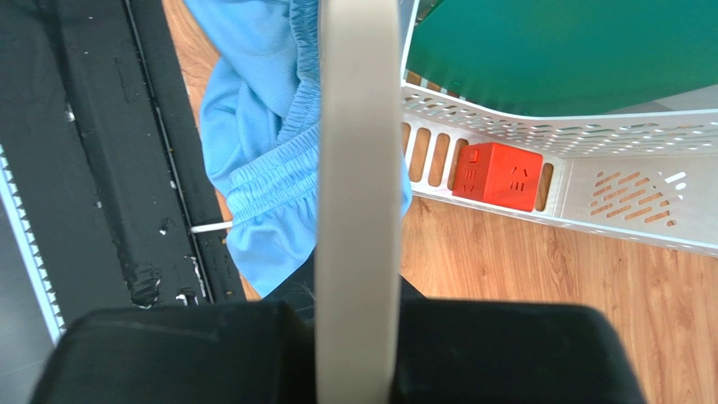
If every pixel's y were replaced by height minus y, which side would the red block at [497, 167] land on, left or right? Answer: Right.
Is the green folder's pixel x-coordinate greater than half the image width? Answer: Yes.
